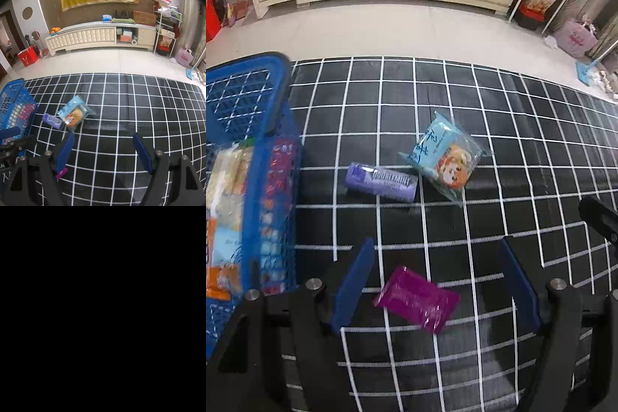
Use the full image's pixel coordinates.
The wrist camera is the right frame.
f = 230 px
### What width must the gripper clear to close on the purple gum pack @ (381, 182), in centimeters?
3.0 centimeters

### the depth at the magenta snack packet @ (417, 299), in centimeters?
21.4 centimeters

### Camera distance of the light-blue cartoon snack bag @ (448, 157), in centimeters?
24.6 centimeters

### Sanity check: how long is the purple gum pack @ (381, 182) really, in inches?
3.1 inches

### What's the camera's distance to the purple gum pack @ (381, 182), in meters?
0.236 meters

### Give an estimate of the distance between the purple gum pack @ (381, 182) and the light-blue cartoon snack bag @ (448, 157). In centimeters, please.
7.7 centimeters

